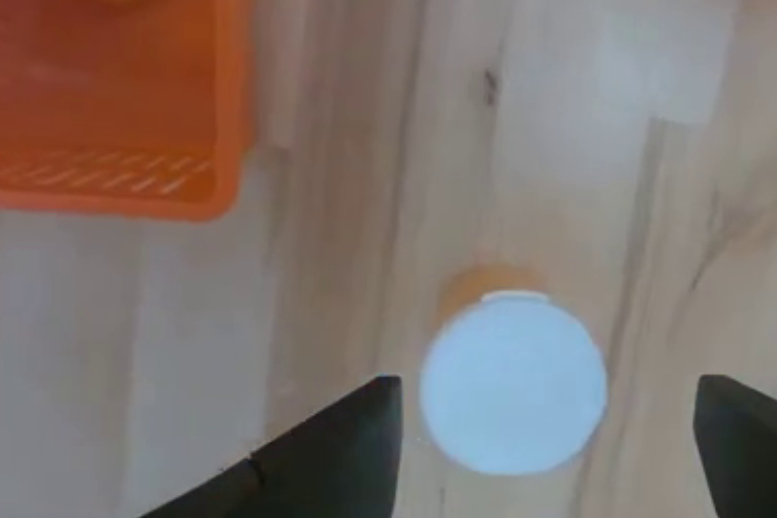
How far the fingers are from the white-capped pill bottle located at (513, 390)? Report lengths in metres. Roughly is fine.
0.05
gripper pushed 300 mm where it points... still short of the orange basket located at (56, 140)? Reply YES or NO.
NO
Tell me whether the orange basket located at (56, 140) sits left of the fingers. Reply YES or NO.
YES
